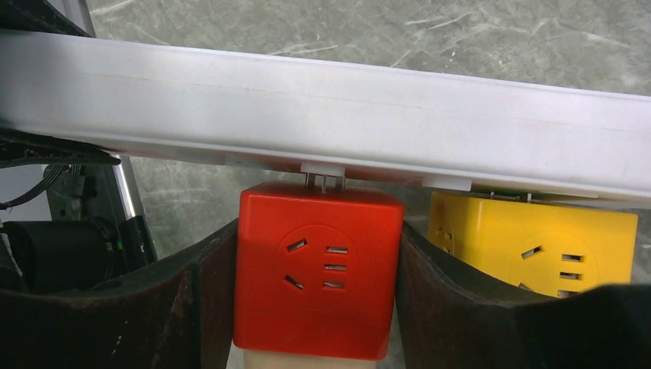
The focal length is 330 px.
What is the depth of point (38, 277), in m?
0.215
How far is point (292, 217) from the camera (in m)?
0.113
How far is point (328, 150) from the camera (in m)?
0.096
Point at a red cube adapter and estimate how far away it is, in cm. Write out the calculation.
Location: (319, 238)
Edge pixels: (237, 264), (394, 276)
Size in the image = √((394 − 237)² + (276 − 264)²) = 157 px
Actual size ≈ 5.4 cm
Depth = focal length × actual size ÷ size in the image = 330 × 5.4 ÷ 157 = 11.4 cm
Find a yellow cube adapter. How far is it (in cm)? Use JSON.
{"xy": [554, 249], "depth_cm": 11.6}
